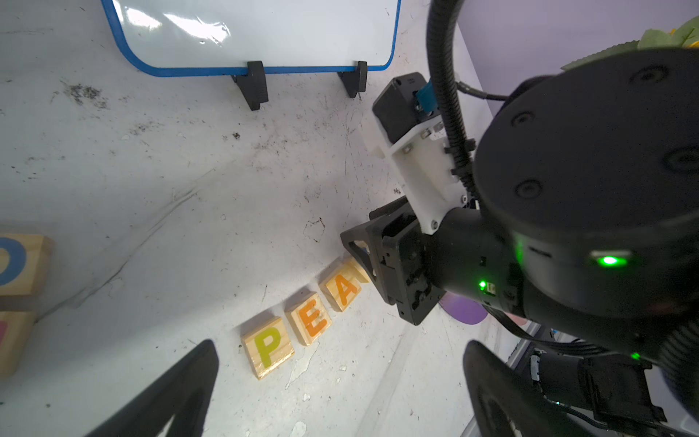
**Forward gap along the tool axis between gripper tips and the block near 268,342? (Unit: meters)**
0.061m forward.

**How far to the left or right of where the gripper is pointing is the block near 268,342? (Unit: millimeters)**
For the block near 268,342: 57mm to the left.

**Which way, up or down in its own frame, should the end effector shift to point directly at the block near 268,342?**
It's down.

